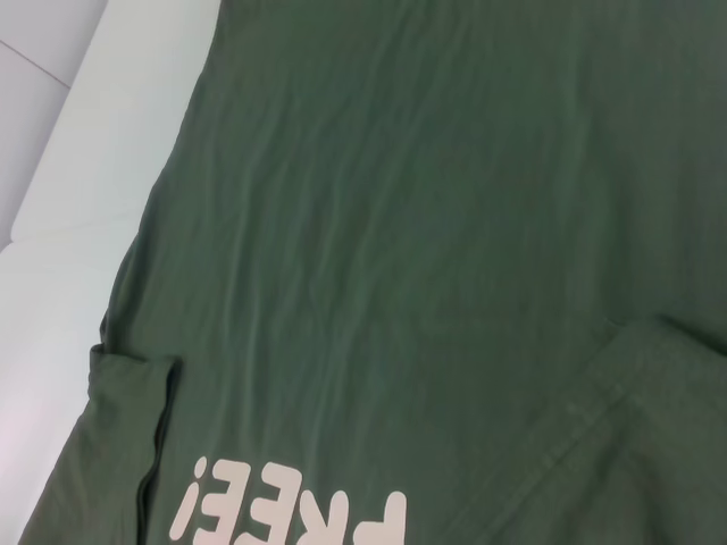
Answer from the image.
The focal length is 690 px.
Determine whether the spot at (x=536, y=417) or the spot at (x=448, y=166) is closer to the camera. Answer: The spot at (x=536, y=417).
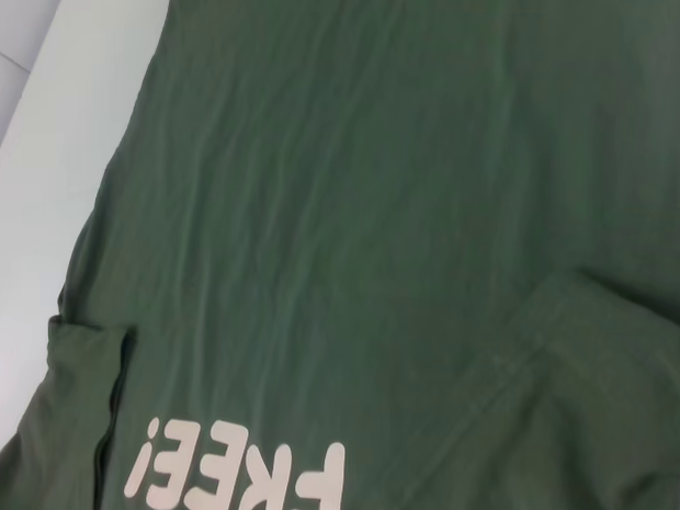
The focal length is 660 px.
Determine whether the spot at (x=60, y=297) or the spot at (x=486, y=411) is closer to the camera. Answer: The spot at (x=486, y=411).
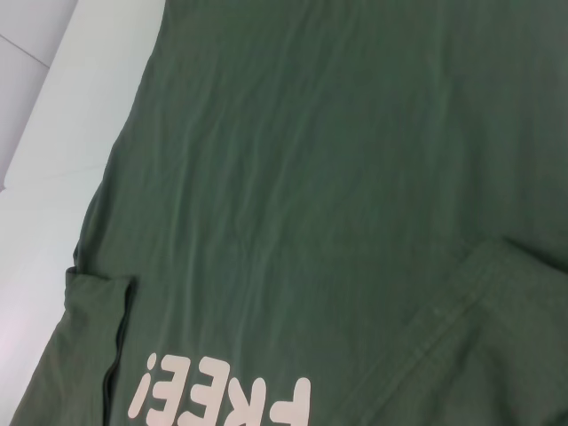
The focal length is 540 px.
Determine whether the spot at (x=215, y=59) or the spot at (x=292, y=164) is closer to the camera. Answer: The spot at (x=292, y=164).
